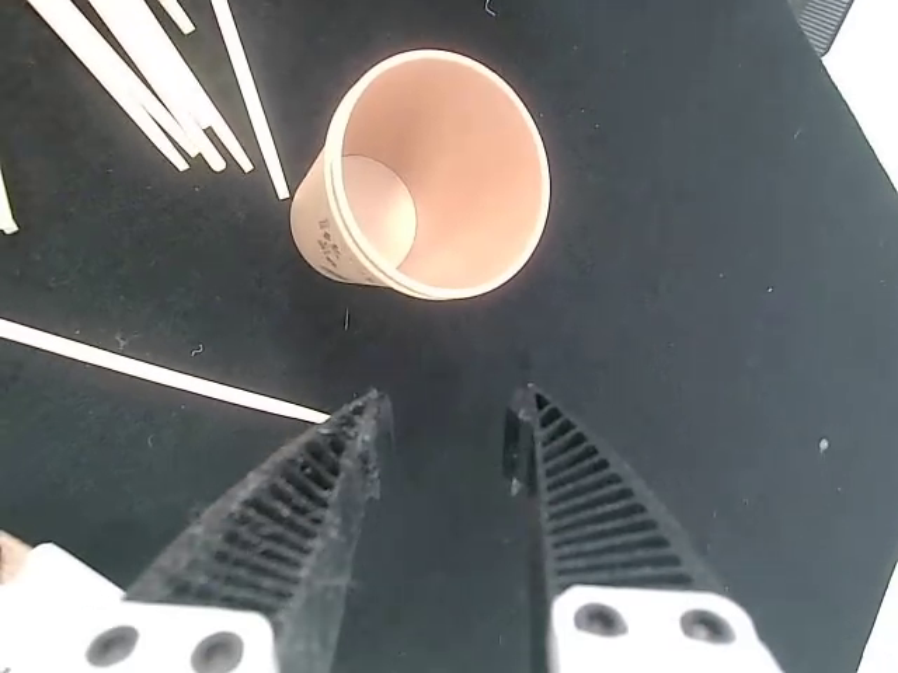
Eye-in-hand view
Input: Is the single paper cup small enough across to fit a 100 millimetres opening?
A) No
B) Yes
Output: B
